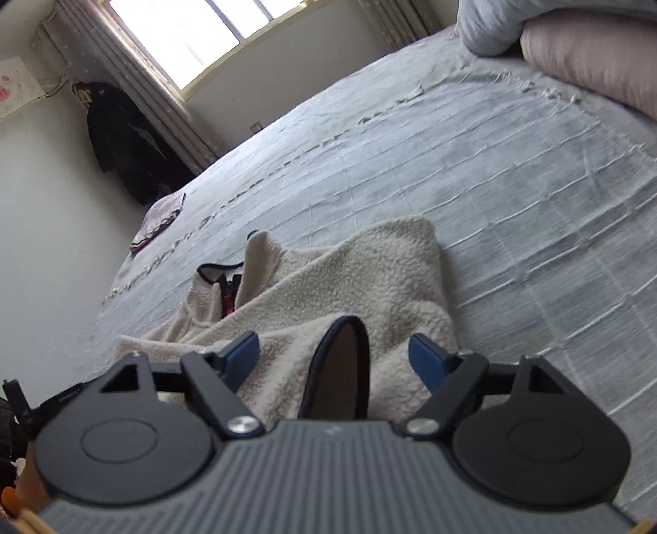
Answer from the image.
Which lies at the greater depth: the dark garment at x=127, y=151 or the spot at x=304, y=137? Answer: That's the dark garment at x=127, y=151.
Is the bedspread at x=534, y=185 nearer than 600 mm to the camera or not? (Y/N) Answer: Y
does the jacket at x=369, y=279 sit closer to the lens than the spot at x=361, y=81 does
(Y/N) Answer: Y
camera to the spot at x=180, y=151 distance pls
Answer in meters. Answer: It's 1.995 m away.
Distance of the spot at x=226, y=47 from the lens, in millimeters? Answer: I'd estimate 1774 mm.
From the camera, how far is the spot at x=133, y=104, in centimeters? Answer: Close to 168.6 cm.
